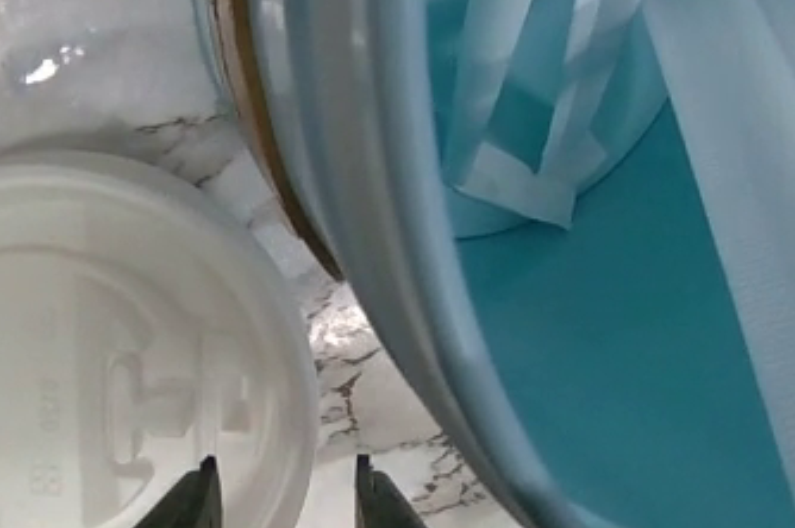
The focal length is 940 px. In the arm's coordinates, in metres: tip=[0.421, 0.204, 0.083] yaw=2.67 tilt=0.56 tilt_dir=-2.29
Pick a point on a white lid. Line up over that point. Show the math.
White lid: at (58, 331)
Going straight down, the gripper lands at: (252, 365)
Offset right in the image ~ -0.038 m
Offset up in the image ~ 0.018 m
Image right, in the arm's axes = (cos(yaw), sin(yaw)) = (cos(2.67), sin(2.67)) = (-0.891, 0.454)
Image up, in the arm's axes = (-sin(yaw), cos(yaw)) = (-0.454, -0.891)
Move = offset right * image right + offset up * image up = -0.038 * (-0.891, 0.454) + 0.018 * (-0.454, -0.891) = (0.026, -0.033) m
New position = tip + move = (0.421, 0.204) + (0.026, -0.033) = (0.447, 0.171) m
Distance to move = sqrt(0.026**2 + (-0.033)**2) = 0.042 m
Lined up to begin with (within 0.02 m)? 0.042 >= 0.02, so no
